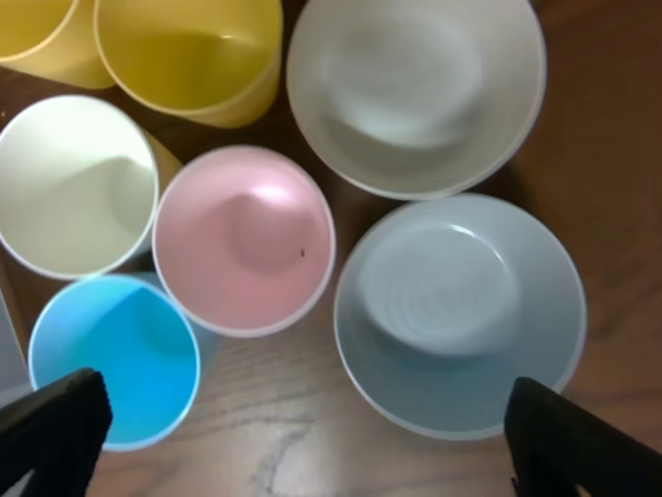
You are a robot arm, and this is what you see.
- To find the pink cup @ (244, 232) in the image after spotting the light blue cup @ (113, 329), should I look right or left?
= right
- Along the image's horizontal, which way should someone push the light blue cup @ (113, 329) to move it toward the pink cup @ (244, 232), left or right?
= right
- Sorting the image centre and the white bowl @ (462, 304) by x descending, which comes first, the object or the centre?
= the object
